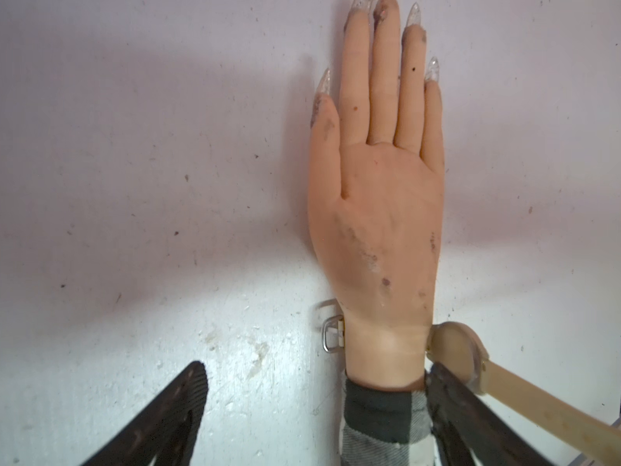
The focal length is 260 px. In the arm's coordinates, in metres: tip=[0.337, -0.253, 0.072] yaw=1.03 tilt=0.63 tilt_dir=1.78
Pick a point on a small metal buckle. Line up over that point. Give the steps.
Small metal buckle: pixel (333, 322)
Going straight down, the gripper lands at: (263, 321)
Offset right in the picture ≈ 0.045 m
Offset up in the picture ≈ -0.008 m
Picture right, in the arm's axes = (cos(yaw), sin(yaw)) = (cos(1.03), sin(1.03)) = (0.515, 0.857)
Picture up, in the arm's axes = (-sin(yaw), cos(yaw)) = (-0.857, 0.515)
Move = offset right * picture right + offset up * picture up = 0.045 * (0.515, 0.857) + (-0.008) * (-0.857, 0.515) = (0.030, 0.034) m
Goal = tip + move = (0.337, -0.253) + (0.030, 0.034) = (0.367, -0.219) m
Length of the move = sqrt(0.030^2 + 0.034^2) = 0.045 m
Lined up already (within 0.02 m)? 0.045 >= 0.02, so no
